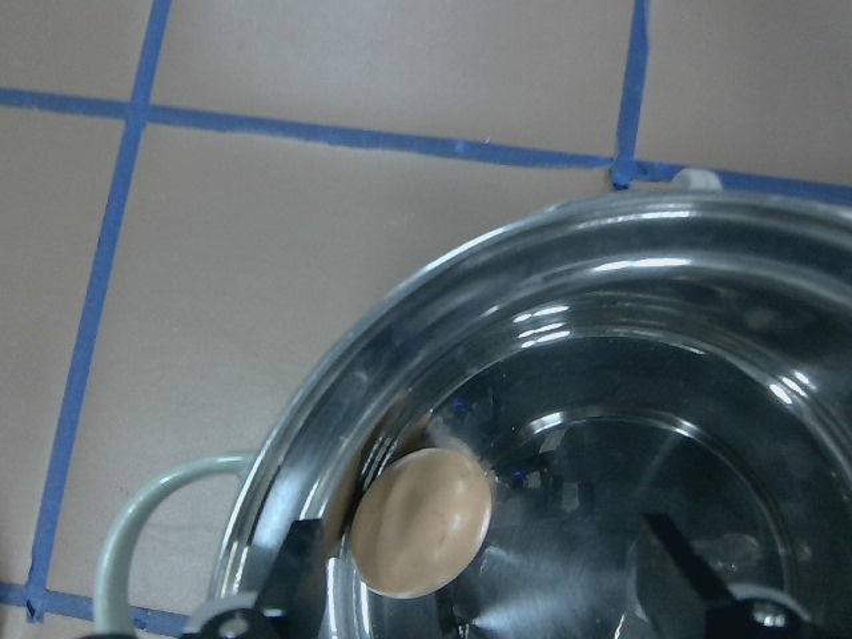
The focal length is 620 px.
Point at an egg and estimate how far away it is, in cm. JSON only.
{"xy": [421, 519], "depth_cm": 20.5}
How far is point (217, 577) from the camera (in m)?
0.159
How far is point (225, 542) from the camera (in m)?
0.160
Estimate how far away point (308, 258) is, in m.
0.305
